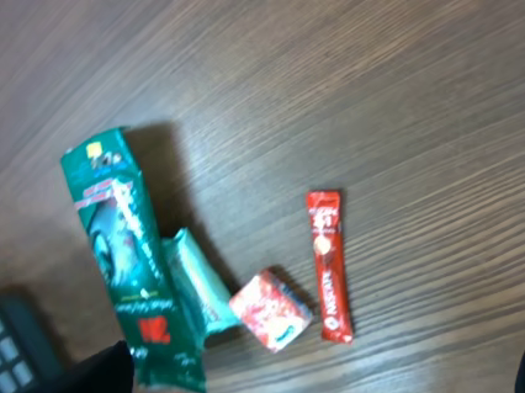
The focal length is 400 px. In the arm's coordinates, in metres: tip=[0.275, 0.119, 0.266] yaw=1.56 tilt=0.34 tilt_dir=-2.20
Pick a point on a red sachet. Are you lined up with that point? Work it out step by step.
Red sachet: at (323, 201)
Where the gripper would land: (412, 189)
Gap right in the image ≈ -0.082 m
Gap up in the image ≈ -0.014 m
Image right, in the arm's axes = (cos(yaw), sin(yaw)) = (cos(1.56), sin(1.56)) = (0.011, 1.000)
Image up, in the arm's axes = (-sin(yaw), cos(yaw)) = (-1.000, 0.011)
Move = gap right * image right + gap up * image up = -0.082 * (0.011, 1.000) + (-0.014) * (-1.000, 0.011) = (0.013, -0.082) m
Goal = tip + move = (0.275, 0.119) + (0.013, -0.082) = (0.288, 0.037) m
Length of the move = sqrt(0.013^2 + (-0.082)^2) = 0.083 m
Lined up (within 0.02 m)? 0.083 >= 0.02, so no
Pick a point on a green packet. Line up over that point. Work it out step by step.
Green packet: at (162, 319)
Where the gripper would land: (412, 189)
Gap right in the image ≈ -0.254 m
Gap up in the image ≈ -0.149 m
Image right, in the arm's axes = (cos(yaw), sin(yaw)) = (cos(1.56), sin(1.56)) = (0.011, 1.000)
Image up, in the arm's axes = (-sin(yaw), cos(yaw)) = (-1.000, 0.011)
Move = gap right * image right + gap up * image up = -0.254 * (0.011, 1.000) + (-0.149) * (-1.000, 0.011) = (0.146, -0.256) m
Goal = tip + move = (0.275, 0.119) + (0.146, -0.256) = (0.421, -0.137) m
Length of the move = sqrt(0.146^2 + (-0.256)^2) = 0.295 m
Lined up before moving (within 0.02 m)? 0.295 >= 0.02, so no
